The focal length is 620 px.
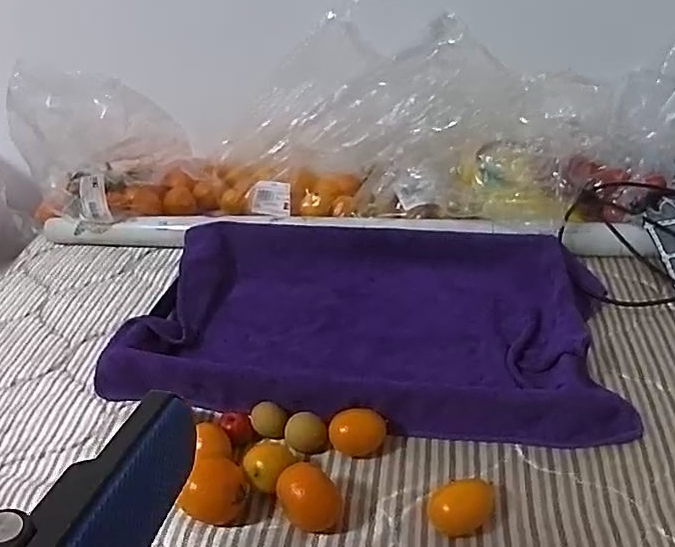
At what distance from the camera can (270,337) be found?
1.661 ft

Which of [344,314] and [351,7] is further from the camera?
[351,7]

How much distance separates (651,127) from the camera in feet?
1.927

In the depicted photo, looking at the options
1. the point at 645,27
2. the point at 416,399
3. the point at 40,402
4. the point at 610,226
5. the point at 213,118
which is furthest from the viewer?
the point at 213,118

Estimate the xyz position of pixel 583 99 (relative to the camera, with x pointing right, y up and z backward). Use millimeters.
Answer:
(246, 177, -571)

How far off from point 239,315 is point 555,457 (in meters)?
0.290

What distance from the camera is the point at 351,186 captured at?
665 mm

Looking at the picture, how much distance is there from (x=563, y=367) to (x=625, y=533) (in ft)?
0.398

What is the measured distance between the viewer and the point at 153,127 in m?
0.656

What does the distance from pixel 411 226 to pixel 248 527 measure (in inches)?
12.76

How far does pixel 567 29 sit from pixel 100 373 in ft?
1.929

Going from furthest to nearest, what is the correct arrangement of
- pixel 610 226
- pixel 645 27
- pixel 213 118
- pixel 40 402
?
pixel 213 118 > pixel 645 27 > pixel 610 226 > pixel 40 402

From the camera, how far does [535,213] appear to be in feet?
1.813

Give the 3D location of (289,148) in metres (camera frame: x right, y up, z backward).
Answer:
(-0.055, 0.139, -0.683)

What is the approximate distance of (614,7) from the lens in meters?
0.594

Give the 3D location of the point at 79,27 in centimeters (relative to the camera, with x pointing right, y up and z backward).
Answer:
(-34.6, 30.4, -70.5)

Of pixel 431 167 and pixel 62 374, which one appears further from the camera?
pixel 431 167

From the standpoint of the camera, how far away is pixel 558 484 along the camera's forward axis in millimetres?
350

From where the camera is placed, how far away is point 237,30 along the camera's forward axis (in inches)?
26.82

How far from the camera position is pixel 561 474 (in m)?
0.355

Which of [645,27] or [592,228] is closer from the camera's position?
[592,228]

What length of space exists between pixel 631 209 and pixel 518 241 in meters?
0.124

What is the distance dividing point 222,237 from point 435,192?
8.42 inches
